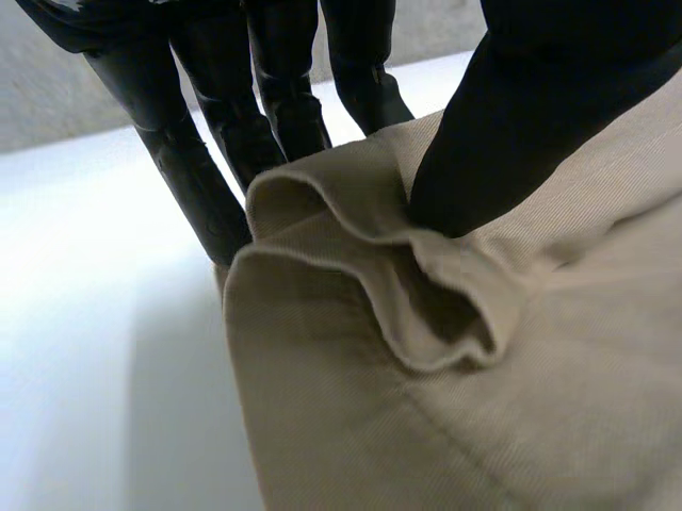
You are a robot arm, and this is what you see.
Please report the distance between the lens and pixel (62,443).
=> The depth is 20.8 cm.
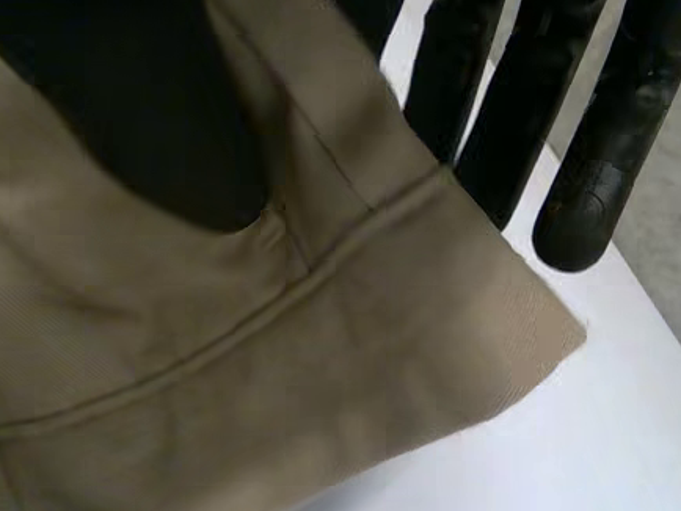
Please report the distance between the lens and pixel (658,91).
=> The depth is 11.6 cm.
